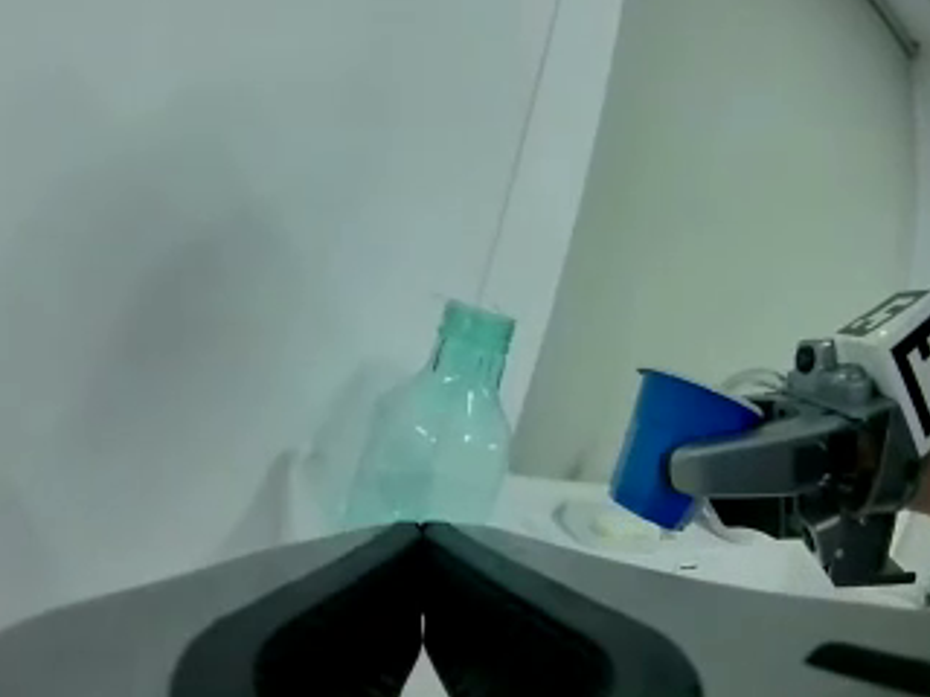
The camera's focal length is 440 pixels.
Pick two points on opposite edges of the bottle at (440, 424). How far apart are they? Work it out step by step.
Physical size ≈ 11.6 cm
Edges: (379, 406), (507, 445)
Size in pixels = sqrt((507 - 379)^2 + (445 - 406)^2) = 134 px
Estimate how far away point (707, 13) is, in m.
0.738
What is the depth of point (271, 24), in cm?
42.5
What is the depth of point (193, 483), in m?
0.447
